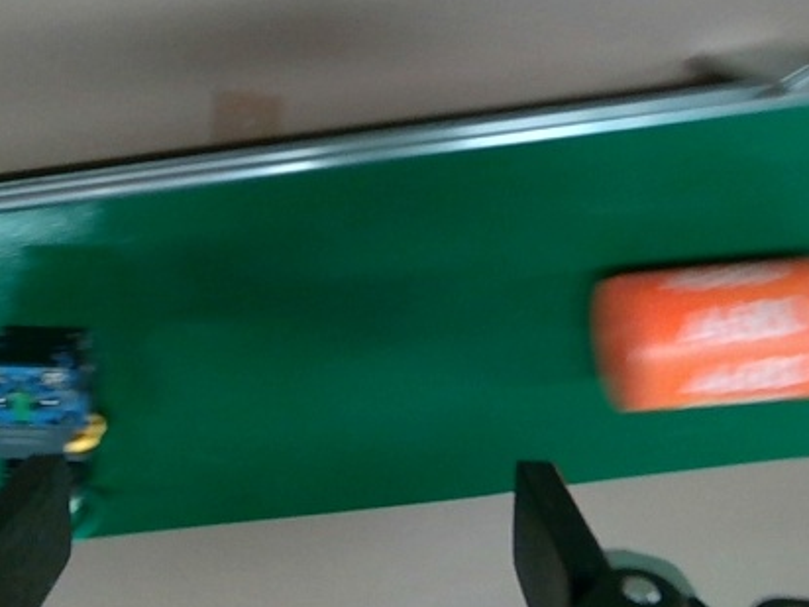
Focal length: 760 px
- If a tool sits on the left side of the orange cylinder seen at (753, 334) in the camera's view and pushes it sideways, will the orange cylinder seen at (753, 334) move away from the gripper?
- Yes.
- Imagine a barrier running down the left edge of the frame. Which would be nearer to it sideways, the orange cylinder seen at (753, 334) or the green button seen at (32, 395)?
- The green button.
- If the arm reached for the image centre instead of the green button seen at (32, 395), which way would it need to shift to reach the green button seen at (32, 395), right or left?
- Left.
